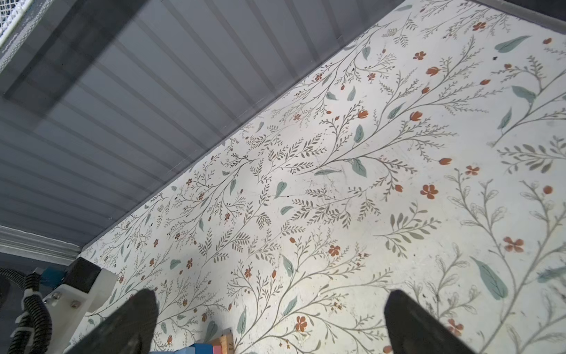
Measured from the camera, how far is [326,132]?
399 mm

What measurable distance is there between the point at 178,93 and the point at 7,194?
1.719 feet

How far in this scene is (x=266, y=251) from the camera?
36.0 cm

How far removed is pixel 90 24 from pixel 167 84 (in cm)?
14.4

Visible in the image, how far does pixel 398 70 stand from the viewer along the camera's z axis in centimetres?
37.6

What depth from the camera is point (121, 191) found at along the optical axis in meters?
0.645

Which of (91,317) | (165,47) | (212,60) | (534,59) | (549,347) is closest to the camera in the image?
(549,347)

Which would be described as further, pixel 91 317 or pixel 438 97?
pixel 91 317

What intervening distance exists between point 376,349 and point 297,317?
9.1 centimetres

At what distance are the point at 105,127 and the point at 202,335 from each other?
0.449 m

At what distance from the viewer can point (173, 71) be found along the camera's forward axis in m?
0.451

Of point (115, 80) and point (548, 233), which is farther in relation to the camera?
point (115, 80)

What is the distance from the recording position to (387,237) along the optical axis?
0.281 m

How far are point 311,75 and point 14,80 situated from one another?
0.553m

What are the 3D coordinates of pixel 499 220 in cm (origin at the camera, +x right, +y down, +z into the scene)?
(20.7, 3.9, 23.7)

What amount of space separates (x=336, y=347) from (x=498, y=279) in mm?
164

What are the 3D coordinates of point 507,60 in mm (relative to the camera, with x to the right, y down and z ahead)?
(273, -134, 296)

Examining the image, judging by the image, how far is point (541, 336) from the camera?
196mm

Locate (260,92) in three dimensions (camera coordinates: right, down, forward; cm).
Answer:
(-5.3, -18.3, 53.2)

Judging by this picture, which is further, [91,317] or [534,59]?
[91,317]

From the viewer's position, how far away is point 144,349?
0.276 feet

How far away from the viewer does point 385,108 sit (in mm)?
357

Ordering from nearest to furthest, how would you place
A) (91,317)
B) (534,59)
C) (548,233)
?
1. (548,233)
2. (534,59)
3. (91,317)
